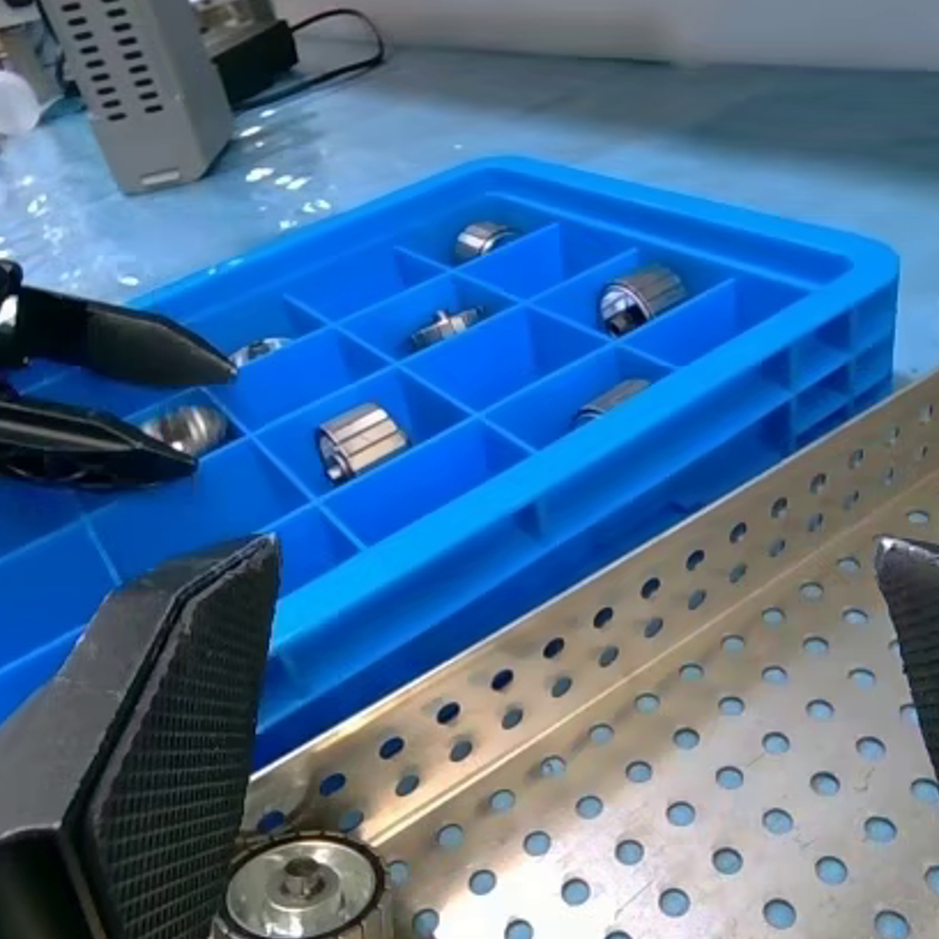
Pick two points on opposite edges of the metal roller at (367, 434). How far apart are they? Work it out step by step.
Real span ≈ 2.5 cm
Endpoints: (323, 458), (395, 421)
Span in the image = √((395 - 323)² + (458 - 421)²) = 81 px
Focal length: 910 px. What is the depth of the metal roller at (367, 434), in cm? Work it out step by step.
Distance = focal length × real span / span in the image = 910 × 2.5 / 81 = 28.1 cm
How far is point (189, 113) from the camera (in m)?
0.700
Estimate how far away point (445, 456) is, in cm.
26.9
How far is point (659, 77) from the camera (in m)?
0.683
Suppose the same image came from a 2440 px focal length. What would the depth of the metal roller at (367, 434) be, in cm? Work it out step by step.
Distance = focal length × real span / span in the image = 2440 × 2.5 / 81 = 75.3 cm
